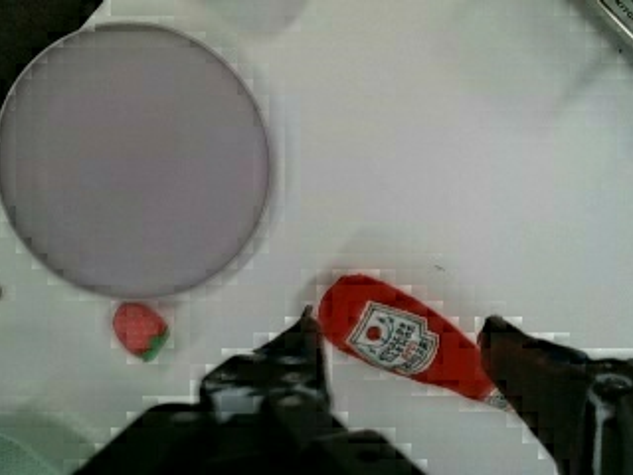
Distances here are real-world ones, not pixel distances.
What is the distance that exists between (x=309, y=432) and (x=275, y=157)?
0.492 metres

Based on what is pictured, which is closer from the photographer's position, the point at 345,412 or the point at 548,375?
the point at 548,375

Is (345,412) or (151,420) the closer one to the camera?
(151,420)

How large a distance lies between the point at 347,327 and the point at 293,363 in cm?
42.8

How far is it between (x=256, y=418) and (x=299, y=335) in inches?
1.65

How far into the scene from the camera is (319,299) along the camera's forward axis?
0.576m

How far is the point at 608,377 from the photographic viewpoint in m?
0.121

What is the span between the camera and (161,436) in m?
0.106

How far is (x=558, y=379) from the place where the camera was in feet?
0.417

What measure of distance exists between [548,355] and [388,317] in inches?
16.71

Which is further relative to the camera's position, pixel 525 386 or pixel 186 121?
pixel 186 121

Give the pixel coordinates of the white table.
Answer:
(469, 157)

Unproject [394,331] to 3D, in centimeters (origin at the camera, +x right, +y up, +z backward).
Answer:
(7.0, -8.4, -55.4)

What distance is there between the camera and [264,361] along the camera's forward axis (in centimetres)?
13.5

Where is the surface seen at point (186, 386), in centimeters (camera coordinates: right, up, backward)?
(-12.1, -14.0, -57.0)

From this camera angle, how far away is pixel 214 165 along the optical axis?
532 millimetres

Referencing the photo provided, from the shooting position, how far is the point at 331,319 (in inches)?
22.01

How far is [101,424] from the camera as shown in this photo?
56.5 cm
